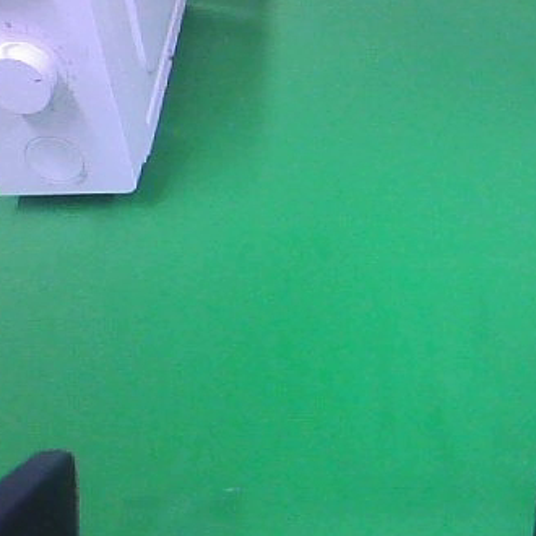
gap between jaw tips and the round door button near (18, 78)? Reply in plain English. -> The round door button near (18, 78) lies roughly 0.386 meters from the fingertips.
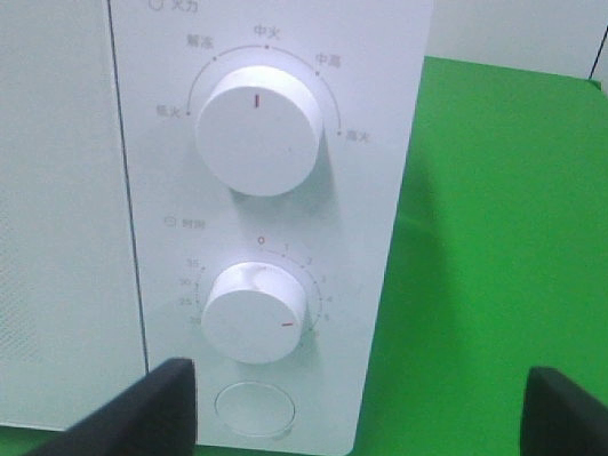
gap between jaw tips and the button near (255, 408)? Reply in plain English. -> The button near (255, 408) lies roughly 0.148 meters from the fingertips.
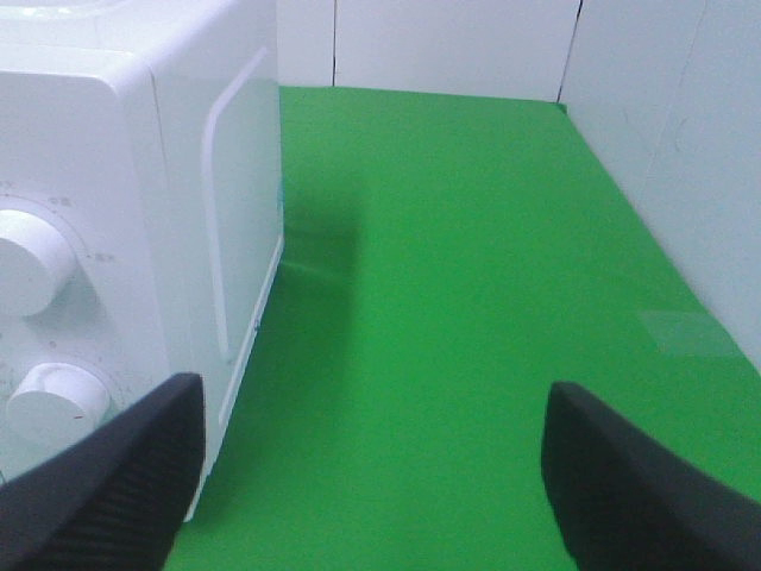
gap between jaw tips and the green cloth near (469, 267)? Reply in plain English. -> The green cloth near (469, 267) lies roughly 0.447 meters from the fingertips.
